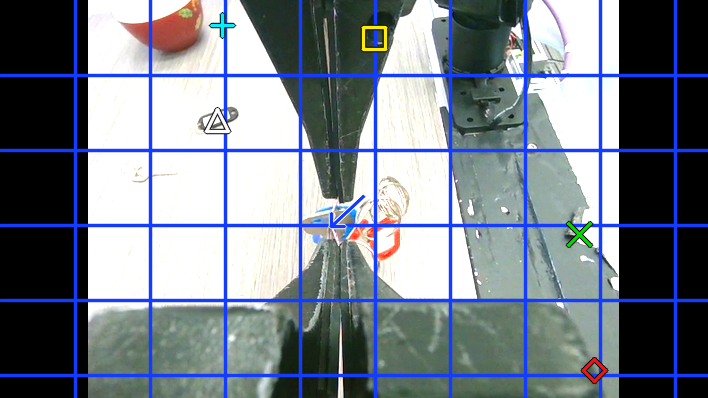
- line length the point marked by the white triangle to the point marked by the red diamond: 414 mm.
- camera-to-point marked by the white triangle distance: 403 mm.
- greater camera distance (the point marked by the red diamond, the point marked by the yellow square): The point marked by the red diamond.
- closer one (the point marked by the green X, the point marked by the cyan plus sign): The point marked by the green X.
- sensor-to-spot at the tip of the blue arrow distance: 165 mm.
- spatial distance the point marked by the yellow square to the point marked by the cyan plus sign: 519 mm.
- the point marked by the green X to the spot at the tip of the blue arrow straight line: 225 mm.
